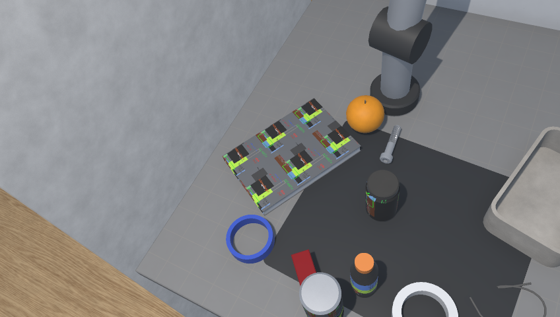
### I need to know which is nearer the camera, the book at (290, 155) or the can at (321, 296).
The can

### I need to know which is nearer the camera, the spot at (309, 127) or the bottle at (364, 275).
The bottle at (364, 275)

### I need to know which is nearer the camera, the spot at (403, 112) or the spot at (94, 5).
The spot at (94, 5)

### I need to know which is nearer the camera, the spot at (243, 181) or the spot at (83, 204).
The spot at (83, 204)

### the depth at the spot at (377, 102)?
947mm

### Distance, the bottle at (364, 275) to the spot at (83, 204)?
495mm

